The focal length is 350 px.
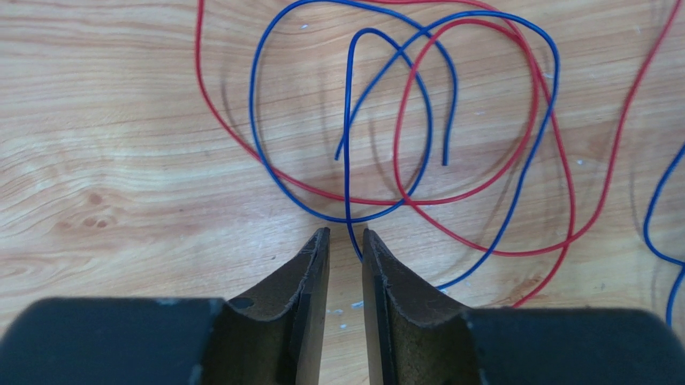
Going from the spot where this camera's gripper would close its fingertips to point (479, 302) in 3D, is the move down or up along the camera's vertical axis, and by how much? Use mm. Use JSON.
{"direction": "down", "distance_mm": 30}

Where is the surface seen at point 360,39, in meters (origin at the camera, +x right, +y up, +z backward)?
(0.005, 0.065, -0.145)

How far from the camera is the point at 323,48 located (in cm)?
14.5

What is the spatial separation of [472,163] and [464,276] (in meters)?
0.051

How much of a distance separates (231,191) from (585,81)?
0.160 meters

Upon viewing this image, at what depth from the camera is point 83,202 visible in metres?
0.151

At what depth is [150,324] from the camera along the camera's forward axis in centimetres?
3.1

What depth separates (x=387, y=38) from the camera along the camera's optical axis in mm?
145

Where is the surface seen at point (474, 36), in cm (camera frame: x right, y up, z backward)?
(5.4, 6.7, -14.6)

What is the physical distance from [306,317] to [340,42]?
11.6 centimetres

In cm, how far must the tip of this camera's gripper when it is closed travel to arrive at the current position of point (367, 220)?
1.3

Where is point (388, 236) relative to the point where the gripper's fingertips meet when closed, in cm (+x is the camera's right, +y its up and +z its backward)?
(1.9, 0.1, -0.5)

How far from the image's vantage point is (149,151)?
0.488ft

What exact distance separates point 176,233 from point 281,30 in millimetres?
99

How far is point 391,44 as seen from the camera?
5.72 inches

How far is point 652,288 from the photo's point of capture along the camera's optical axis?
16.0 cm

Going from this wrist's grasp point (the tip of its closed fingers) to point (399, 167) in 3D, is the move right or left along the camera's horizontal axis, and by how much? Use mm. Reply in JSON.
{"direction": "right", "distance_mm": 23}

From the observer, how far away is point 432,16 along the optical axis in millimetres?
144

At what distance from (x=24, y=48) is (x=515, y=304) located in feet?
0.786

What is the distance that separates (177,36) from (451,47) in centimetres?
11.5

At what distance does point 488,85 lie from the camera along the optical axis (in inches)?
5.83

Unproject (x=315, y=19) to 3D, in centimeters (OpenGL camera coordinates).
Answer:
(-1.3, 7.3, -14.4)
